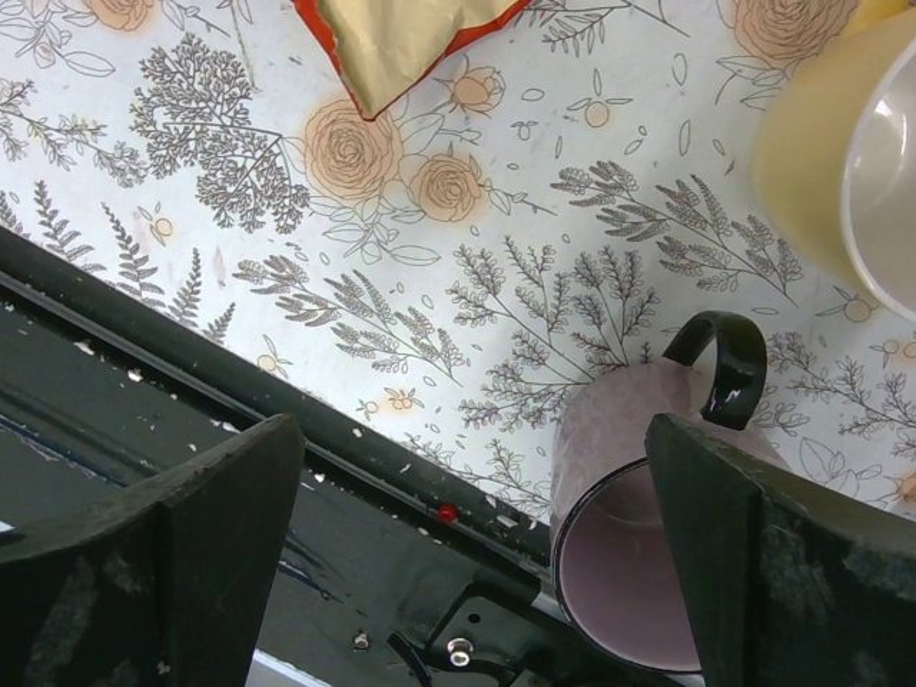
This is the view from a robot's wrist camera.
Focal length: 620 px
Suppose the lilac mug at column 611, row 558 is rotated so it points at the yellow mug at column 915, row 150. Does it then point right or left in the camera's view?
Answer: right
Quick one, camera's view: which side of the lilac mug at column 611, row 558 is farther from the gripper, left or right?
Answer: right
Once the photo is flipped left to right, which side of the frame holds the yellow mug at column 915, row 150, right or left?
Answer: left
